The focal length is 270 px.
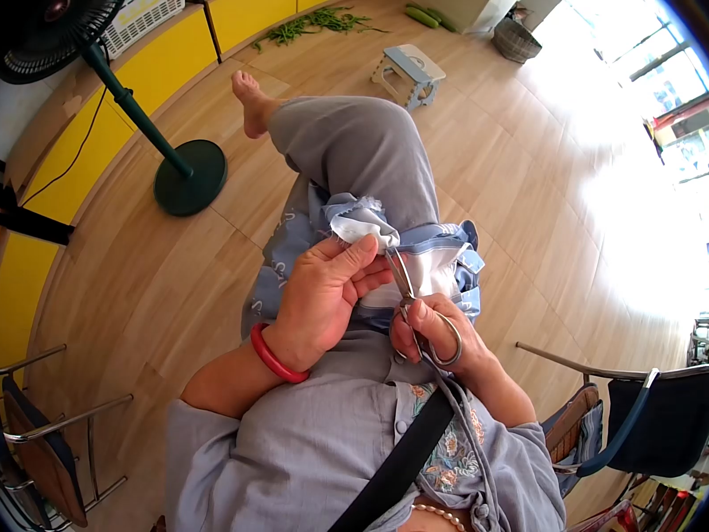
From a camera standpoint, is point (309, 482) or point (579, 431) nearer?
point (309, 482)

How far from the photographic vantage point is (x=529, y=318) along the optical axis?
0.985m

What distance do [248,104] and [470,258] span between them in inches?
22.32

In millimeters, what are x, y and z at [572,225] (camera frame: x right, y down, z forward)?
(1167, -240, 1093)

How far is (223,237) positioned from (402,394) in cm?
79.4

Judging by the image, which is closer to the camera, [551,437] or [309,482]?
[309,482]

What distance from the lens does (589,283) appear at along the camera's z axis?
1084 mm

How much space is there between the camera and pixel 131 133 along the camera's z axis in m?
0.770

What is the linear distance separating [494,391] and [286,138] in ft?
1.420

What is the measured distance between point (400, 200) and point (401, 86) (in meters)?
0.964

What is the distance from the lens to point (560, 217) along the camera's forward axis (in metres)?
1.085

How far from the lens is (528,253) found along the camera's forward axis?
3.354 feet

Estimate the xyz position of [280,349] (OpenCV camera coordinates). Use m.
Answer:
(-0.064, 0.072, 0.222)

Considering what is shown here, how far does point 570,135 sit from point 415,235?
6.071 feet

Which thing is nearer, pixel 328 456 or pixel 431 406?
pixel 328 456

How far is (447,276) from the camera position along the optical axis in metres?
0.327

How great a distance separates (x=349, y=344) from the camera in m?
0.295

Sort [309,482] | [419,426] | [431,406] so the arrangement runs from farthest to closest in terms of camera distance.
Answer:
[431,406], [419,426], [309,482]

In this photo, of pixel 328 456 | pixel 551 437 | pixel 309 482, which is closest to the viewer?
pixel 309 482

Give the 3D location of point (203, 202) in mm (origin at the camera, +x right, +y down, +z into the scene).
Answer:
(-516, -227, 809)

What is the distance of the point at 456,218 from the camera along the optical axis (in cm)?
98.6

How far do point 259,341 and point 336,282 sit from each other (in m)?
0.090

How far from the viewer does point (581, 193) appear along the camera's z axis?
115.2cm
